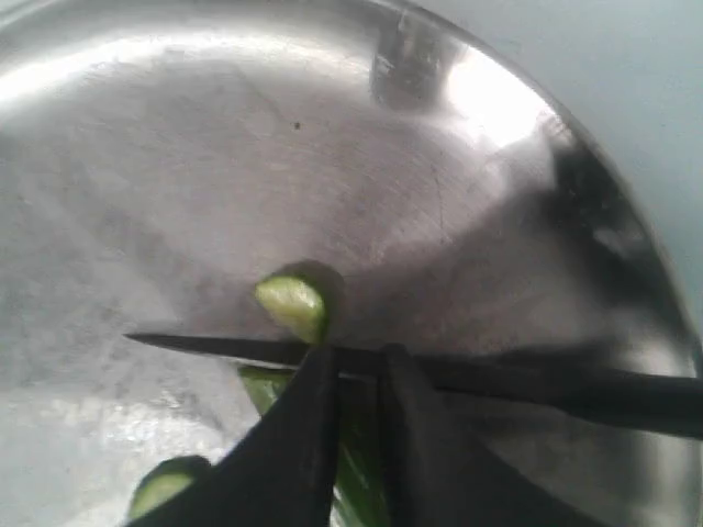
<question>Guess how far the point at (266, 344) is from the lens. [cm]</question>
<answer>15.8</answer>
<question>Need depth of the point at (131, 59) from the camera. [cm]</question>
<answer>16.4</answer>
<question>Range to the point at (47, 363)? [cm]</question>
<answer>15.9</answer>
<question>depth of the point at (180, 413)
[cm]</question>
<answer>15.7</answer>
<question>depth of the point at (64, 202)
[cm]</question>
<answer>16.2</answer>
